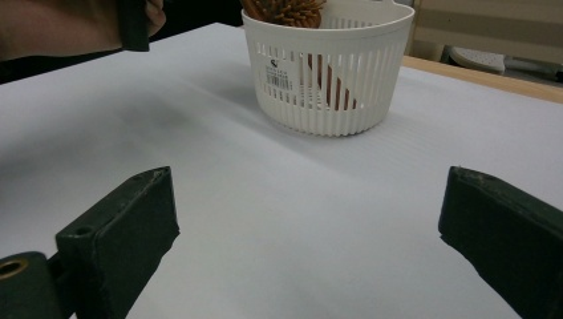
<question>How far is the point at [57, 208] to the point at [470, 15] (centimeters)? Tell me briefly.</question>
<answer>The point at [57, 208] and the point at [470, 15] sit about 147.5 centimetres from each other.</answer>
<question>From this vantage point, how far off is the basket at [324, 85] (centimeters)? Tell me briefly.</question>
<answer>The basket at [324, 85] appears at a camera distance of 24.4 centimetres.</answer>
<question>Depth of the point at [364, 60] from the viewer (centimeters)? Tell me briefly.</question>
<answer>The estimated depth of the point at [364, 60] from the camera is 23.0 centimetres.</answer>
<question>Give me the direct distance from the basket at [324, 85] to the point at [214, 291]. (in centimeters) Tell me briefly.</question>
<answer>The distance from the basket at [324, 85] to the point at [214, 291] is 17.6 centimetres.</answer>
<question>Distance of the point at [57, 208] from the lens (centimeters)? Tell me briefly.</question>
<answer>From the lens, the point at [57, 208] is about 22.7 centimetres away.</answer>
